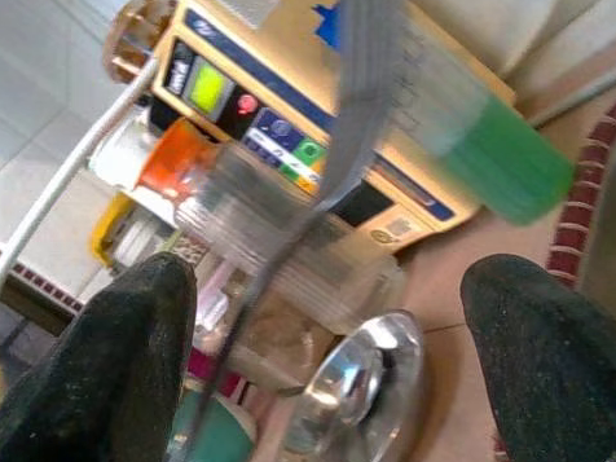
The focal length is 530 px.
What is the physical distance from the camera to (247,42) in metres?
0.369

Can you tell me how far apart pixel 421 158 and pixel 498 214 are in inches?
2.72

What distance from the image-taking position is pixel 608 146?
0.359 metres

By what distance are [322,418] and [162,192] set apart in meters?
0.239

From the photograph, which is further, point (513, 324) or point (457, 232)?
point (457, 232)

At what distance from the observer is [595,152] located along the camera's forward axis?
1.185 feet

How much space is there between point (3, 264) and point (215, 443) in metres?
0.281

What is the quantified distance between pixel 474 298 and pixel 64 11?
80.2 cm

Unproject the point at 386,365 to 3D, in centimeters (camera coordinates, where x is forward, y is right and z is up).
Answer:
(39.5, 6.0, -10.4)

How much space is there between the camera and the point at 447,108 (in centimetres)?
33.6

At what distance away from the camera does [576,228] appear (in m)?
0.328

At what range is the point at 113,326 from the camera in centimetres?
6.7

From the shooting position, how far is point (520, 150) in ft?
1.131

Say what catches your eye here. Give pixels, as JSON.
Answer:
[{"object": "blurred utensil", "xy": [364, 58]}]

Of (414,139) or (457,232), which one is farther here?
(457,232)

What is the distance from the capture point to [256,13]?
0.370 metres

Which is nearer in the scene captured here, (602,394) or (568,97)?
(602,394)

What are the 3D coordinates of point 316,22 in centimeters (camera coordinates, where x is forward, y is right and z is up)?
(38.7, 0.6, 15.4)
